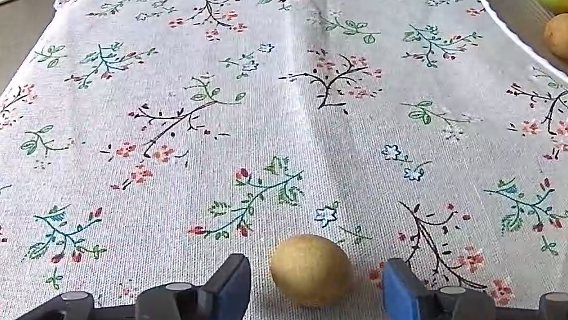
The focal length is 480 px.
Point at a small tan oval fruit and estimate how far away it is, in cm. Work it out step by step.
Location: (309, 270)
Opposite edges: (269, 271), (353, 271)
Span in the image = 353 − 269 = 84 px
Physical span ≈ 2.8 cm
Depth = focal length × physical span ÷ span in the image = 480 × 2.8 ÷ 84 = 16.0 cm
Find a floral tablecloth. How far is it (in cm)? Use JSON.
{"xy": [201, 114], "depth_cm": 23.0}
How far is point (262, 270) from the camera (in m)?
0.17
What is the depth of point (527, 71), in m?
0.26
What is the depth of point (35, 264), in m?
0.17
